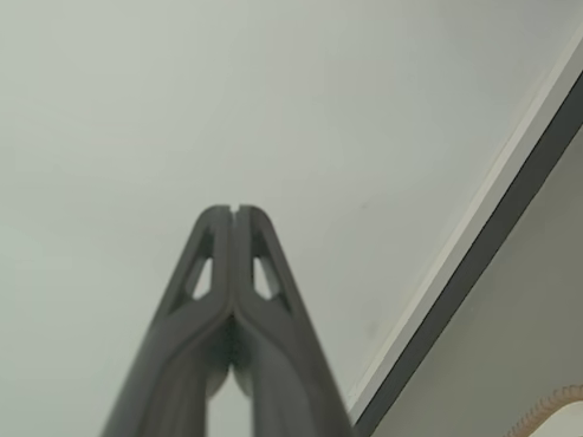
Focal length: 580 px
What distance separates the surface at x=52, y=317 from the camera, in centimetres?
~73.4 centimetres
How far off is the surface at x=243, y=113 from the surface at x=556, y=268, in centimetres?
~39.2 centimetres
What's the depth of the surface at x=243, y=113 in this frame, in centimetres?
~60.5 centimetres
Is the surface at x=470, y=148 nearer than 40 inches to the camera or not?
yep
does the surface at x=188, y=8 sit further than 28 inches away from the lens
nope
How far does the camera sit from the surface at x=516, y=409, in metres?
~0.693 metres
